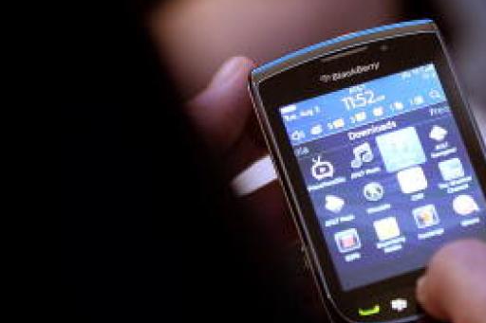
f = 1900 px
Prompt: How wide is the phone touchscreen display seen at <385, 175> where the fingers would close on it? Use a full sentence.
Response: The real width of the phone touchscreen display seen at <385, 175> is roughly 5.1cm.

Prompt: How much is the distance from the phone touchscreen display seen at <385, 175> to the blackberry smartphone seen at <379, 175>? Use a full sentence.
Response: In the real scene, the phone touchscreen display seen at <385, 175> and the blackberry smartphone seen at <379, 175> are separated by 0.2cm, point to point.

